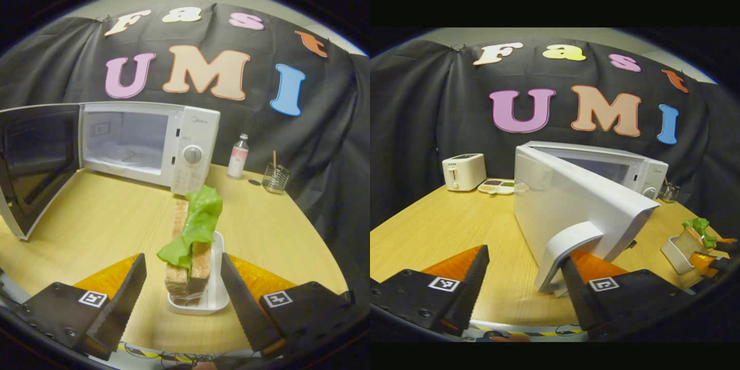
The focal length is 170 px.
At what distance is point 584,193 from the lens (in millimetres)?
145

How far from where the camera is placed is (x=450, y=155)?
702 mm

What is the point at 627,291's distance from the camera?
2.38 inches

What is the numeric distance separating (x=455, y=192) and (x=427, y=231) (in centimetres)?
29.3

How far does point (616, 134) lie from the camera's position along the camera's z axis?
0.705 meters

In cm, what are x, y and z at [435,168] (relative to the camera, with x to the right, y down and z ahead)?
(-64.0, -11.2, 71.8)

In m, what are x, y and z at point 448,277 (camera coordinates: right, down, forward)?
(-0.060, 0.063, 0.066)

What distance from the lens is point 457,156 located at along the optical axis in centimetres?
62.0

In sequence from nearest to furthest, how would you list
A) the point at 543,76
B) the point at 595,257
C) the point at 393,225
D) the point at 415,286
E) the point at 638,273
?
the point at 415,286 < the point at 638,273 < the point at 595,257 < the point at 393,225 < the point at 543,76

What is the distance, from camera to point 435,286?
51 mm

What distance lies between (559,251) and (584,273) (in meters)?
0.036

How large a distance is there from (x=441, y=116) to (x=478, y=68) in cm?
35.1

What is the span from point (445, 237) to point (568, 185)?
33.7cm

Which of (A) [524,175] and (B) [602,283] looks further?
(A) [524,175]

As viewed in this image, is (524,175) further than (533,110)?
No

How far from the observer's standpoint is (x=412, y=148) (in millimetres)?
539

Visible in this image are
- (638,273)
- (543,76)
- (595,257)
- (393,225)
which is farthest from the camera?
(543,76)

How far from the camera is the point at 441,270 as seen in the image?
7.2 cm

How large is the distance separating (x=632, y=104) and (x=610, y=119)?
0.161 m

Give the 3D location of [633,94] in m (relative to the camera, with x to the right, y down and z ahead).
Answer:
(0.417, -0.502, 0.633)

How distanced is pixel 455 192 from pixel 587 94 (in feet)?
2.499

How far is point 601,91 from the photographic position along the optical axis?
0.638 m

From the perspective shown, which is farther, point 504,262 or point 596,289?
point 504,262
